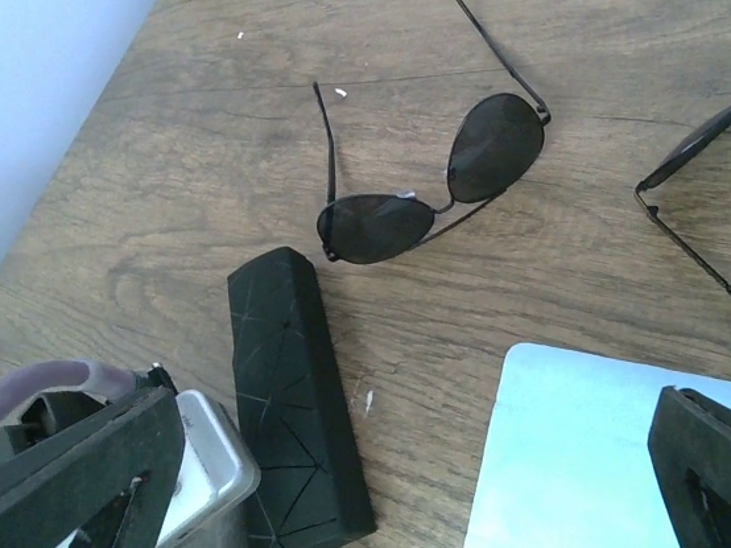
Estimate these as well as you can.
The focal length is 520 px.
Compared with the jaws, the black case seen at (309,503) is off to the left.
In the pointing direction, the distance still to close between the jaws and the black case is 8.6 cm.
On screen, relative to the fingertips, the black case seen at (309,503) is lower.
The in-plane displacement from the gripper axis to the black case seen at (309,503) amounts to 4.7 cm left and 13.7 cm down.
